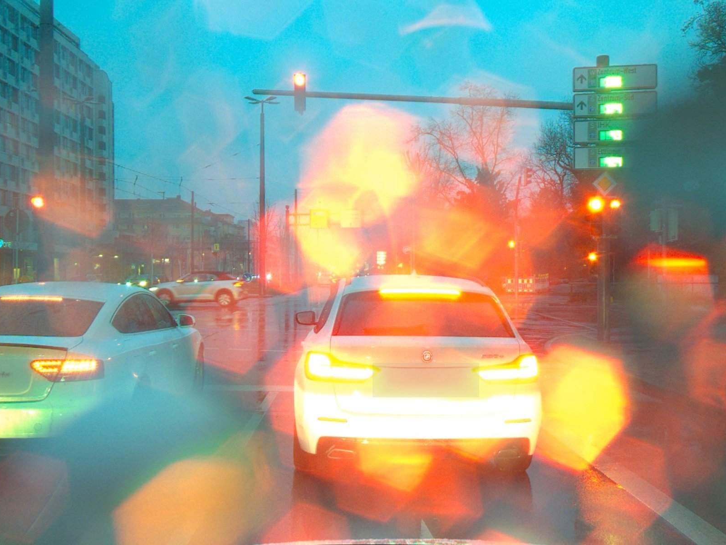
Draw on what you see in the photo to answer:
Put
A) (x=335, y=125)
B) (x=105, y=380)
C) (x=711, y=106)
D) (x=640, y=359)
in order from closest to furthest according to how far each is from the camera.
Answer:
(x=105, y=380) < (x=640, y=359) < (x=711, y=106) < (x=335, y=125)

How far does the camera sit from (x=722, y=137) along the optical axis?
15.5 metres

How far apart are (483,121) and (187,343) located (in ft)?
35.7

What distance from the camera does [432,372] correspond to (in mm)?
4858

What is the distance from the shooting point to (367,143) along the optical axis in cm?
6852

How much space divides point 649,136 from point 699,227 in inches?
85.8

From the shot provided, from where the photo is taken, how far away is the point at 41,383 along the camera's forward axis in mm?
5069

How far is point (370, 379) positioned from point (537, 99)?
13.0 meters

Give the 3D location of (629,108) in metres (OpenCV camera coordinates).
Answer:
(5.90, -3.45, 16.12)

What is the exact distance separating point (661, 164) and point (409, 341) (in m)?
13.0

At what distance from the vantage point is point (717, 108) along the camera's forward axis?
1548cm

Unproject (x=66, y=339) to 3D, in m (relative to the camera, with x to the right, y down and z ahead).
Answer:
(-2.12, 0.46, 5.27)

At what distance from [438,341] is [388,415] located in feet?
1.87

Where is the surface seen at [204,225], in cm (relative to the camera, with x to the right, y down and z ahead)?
(-1043, -294, 4847)

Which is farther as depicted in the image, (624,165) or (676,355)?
(624,165)

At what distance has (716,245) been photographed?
51.6 feet

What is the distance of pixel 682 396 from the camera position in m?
9.26

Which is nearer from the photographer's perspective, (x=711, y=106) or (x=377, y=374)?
(x=377, y=374)

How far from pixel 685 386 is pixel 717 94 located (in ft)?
27.9

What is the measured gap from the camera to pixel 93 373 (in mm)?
5150

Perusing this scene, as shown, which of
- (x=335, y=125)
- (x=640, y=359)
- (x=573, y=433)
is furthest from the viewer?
(x=335, y=125)

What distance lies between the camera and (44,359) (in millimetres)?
5094
